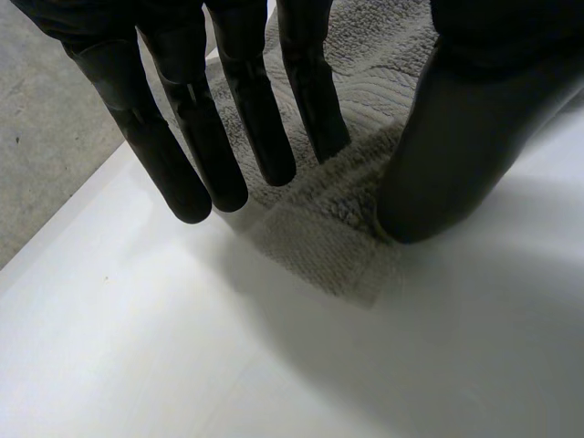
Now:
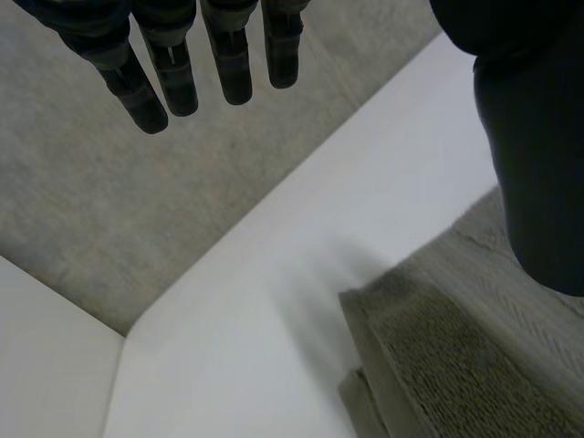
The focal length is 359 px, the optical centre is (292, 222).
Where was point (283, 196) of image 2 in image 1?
[87, 190]
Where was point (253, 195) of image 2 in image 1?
[56, 195]
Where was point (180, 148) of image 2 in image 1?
out of view
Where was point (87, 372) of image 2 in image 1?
out of view
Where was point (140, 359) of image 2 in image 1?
out of view
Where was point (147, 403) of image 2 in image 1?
out of view
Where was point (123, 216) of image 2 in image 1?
out of view
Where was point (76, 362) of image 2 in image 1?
out of view
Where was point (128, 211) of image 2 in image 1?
out of view
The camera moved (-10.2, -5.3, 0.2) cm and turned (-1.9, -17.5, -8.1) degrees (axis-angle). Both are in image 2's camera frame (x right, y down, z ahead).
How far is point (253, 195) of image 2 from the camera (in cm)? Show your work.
Match in image 1: (56, 195)
Lens distortion: small
Corrected for the turn = (56, 195) rotated by (1.9, 17.5, 8.1) degrees = (195, 166)
Shift in x = 195 − 253 = -58 px
Pixels from centre = 195 − 292 = -97 px
Depth = (focal length × move right − pixels from centre × move ahead) / shift = (359 × (-10.2) − (-97) × 0.2) / (-58) = (-3661.8 − (-19.4)) / (-58) = -3642.4 / (-58) = 62.8 cm
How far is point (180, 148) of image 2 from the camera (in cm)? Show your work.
Match in image 1: out of view, so can't triangulate
Depth ≈ 56.0 cm
